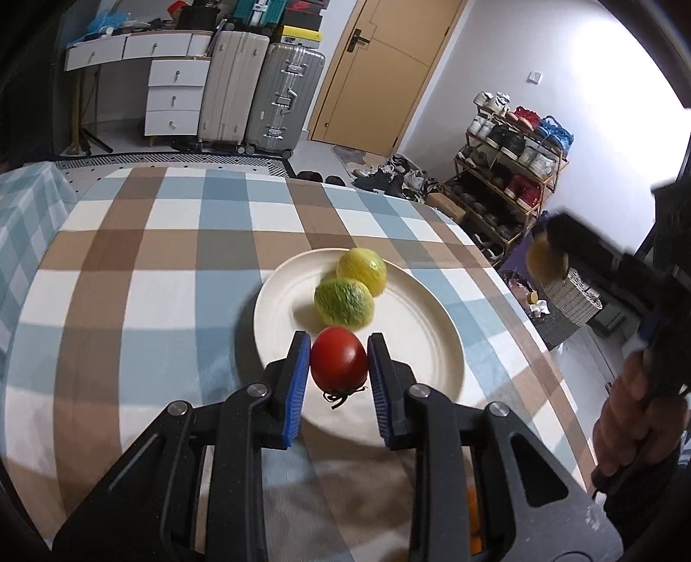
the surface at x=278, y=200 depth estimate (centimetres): 36.3
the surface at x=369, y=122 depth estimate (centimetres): 212.7
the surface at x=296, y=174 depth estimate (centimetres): 145.6
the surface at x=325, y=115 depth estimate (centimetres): 194.5
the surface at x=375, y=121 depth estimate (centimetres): 213.7
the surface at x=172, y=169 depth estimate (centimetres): 33.3
